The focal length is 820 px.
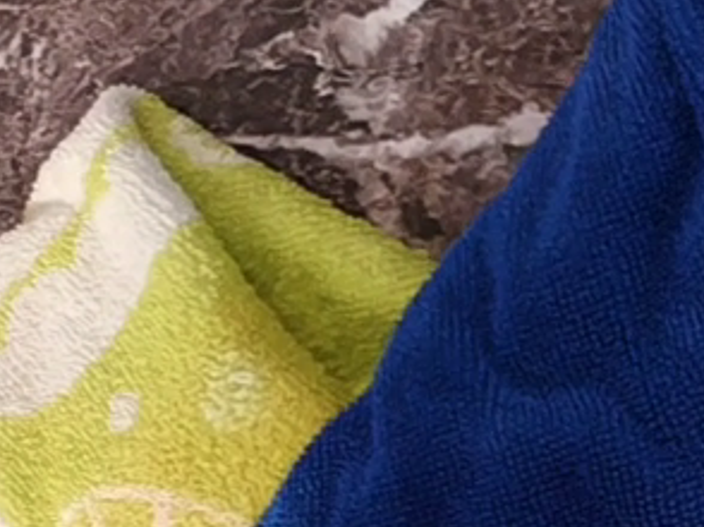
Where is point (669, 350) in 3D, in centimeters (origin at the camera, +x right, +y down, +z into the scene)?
(3.8, 1.1, 9.4)

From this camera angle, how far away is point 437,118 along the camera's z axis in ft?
0.46

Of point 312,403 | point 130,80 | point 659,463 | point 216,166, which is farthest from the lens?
point 130,80

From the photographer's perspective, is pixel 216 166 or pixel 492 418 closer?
pixel 492 418

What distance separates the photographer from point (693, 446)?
0.09 metres

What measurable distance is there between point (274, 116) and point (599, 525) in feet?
0.32

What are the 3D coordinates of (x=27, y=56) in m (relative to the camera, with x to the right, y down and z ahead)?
(-0.082, -0.051, 0.191)

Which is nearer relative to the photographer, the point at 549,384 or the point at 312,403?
the point at 549,384

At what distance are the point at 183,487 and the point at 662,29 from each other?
103mm

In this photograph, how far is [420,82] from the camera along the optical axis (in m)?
0.14

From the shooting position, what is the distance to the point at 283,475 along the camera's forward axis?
0.13 m

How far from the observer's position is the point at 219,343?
13.0 centimetres

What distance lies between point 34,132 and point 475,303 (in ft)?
0.42

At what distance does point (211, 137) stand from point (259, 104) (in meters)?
0.01

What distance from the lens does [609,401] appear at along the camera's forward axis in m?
0.10

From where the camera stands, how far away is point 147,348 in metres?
0.14

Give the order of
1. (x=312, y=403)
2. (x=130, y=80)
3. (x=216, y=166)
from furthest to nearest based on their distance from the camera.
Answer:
1. (x=130, y=80)
2. (x=216, y=166)
3. (x=312, y=403)

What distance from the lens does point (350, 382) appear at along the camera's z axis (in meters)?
0.13

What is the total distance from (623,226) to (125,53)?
4.81 inches

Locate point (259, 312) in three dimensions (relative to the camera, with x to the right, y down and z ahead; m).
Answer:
(-0.015, 0.008, 0.135)

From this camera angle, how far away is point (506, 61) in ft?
0.45

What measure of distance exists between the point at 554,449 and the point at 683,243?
0.099 feet
